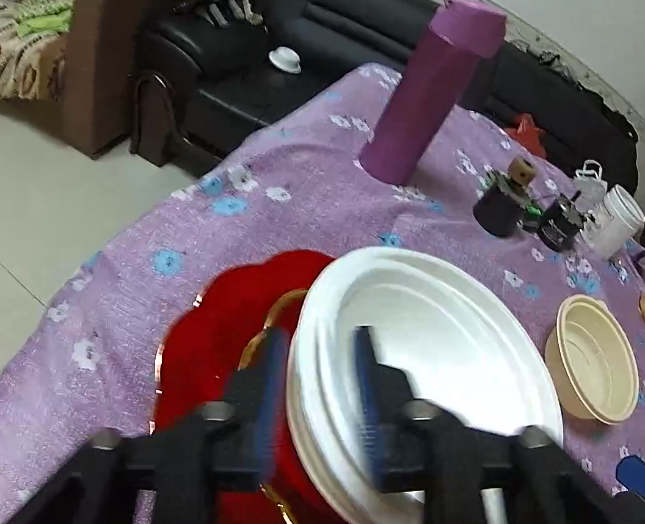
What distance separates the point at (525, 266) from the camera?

The z-distance from the camera to the point at (525, 266) is 15.7 inches.

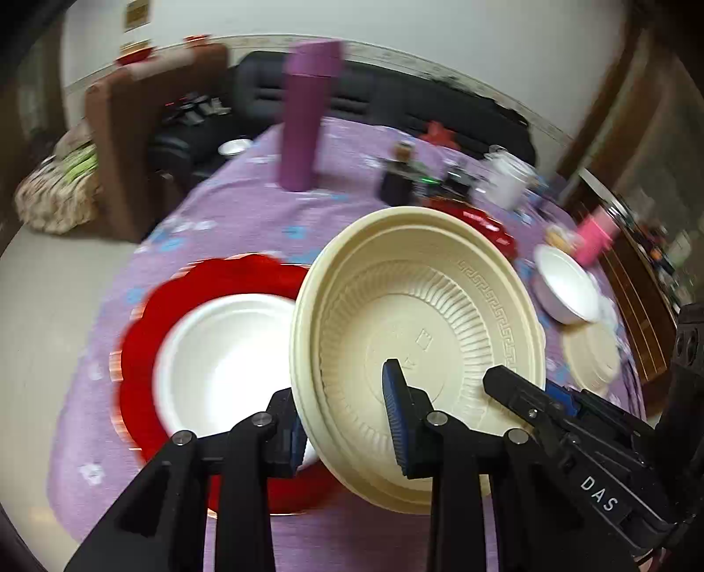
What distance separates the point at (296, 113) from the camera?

The z-distance from the camera to the point at (296, 113) is 10.6 inches.

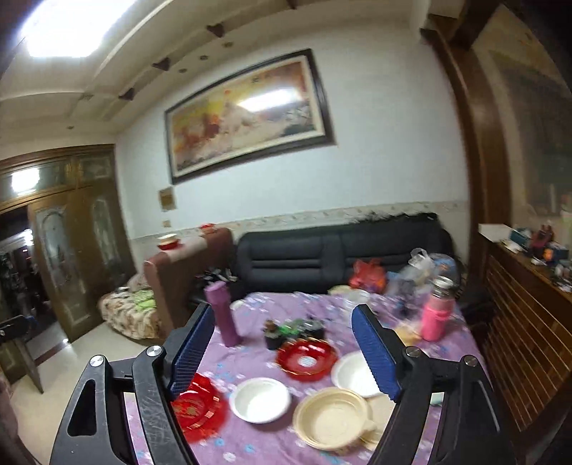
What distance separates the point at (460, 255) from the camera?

The z-distance from the camera to the point at (460, 255) is 56.6 inches.

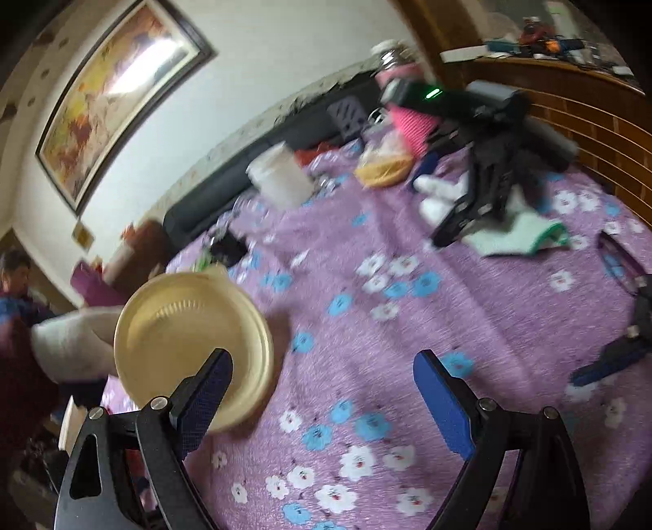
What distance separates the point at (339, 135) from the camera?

The z-distance from the camera to the point at (339, 135) is 46.4 inches.

